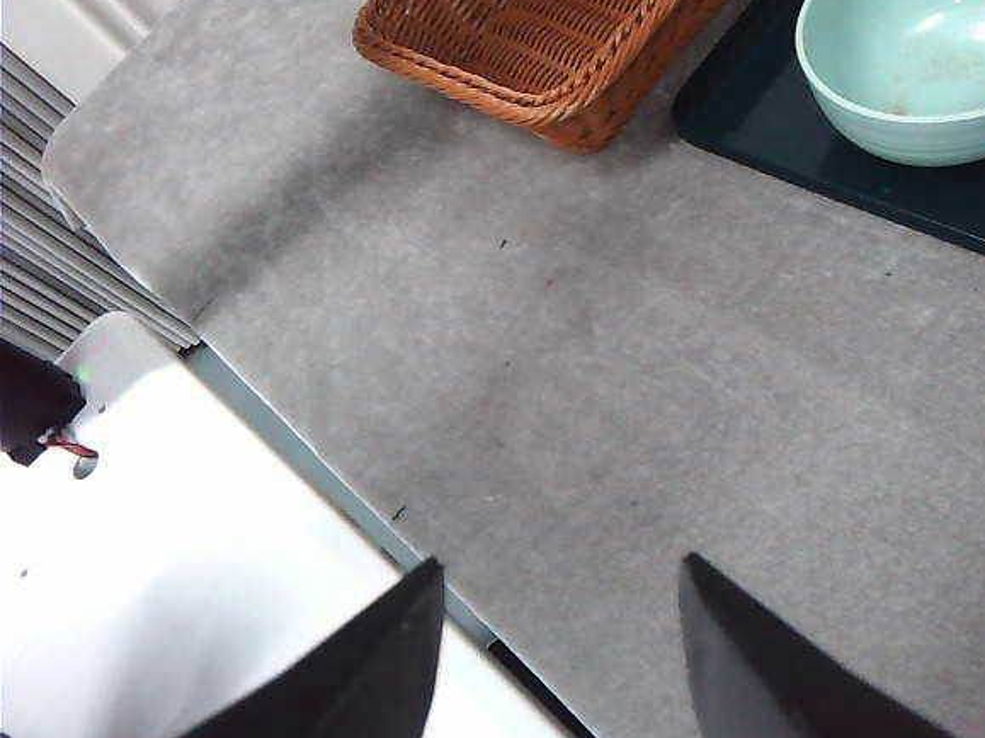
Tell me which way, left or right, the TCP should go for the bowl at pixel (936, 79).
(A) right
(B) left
A
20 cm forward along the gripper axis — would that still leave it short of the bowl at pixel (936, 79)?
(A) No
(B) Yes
B
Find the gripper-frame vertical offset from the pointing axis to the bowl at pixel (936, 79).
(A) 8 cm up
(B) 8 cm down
A
